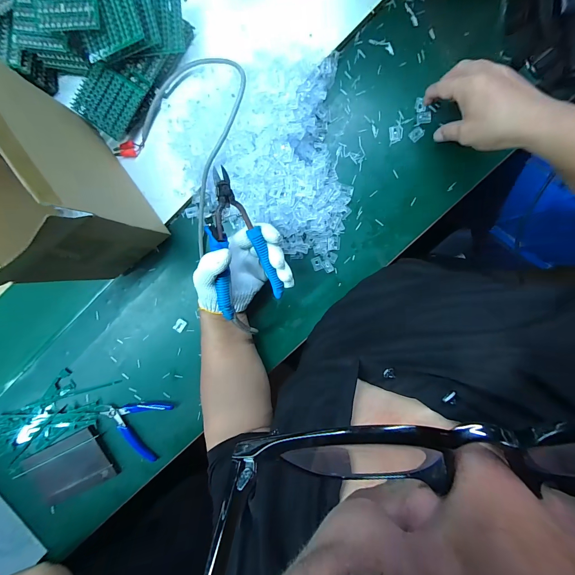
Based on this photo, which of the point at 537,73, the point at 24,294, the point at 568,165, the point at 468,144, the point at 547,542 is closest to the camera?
the point at 547,542

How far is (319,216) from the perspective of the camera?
455mm

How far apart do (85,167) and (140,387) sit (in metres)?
0.352

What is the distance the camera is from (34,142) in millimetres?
303

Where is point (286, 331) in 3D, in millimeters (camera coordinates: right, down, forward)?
(-1, 73, 497)

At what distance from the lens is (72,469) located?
521 mm

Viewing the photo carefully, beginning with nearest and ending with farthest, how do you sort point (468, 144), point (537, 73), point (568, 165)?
point (568, 165), point (468, 144), point (537, 73)

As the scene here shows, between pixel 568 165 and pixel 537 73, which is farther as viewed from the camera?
pixel 537 73

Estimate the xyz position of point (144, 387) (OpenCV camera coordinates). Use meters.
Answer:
(-0.246, 0.172, 0.514)

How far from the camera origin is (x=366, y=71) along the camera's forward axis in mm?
458

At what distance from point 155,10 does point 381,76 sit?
0.335 metres

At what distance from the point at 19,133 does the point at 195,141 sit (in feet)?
0.668

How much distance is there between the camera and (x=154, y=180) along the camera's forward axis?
488 millimetres

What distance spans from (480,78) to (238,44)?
1.106ft

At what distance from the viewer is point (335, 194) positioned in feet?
1.521

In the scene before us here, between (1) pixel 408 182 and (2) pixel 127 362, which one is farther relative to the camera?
(2) pixel 127 362

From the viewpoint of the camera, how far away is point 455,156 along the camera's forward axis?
1.464ft

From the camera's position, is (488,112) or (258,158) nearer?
(488,112)

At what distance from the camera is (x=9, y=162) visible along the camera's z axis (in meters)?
0.257

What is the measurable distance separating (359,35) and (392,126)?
0.478 ft

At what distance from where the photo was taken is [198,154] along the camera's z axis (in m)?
0.439

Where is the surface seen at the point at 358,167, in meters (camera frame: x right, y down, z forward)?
(0.113, -0.191, 0.468)

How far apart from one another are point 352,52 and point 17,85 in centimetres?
43.9
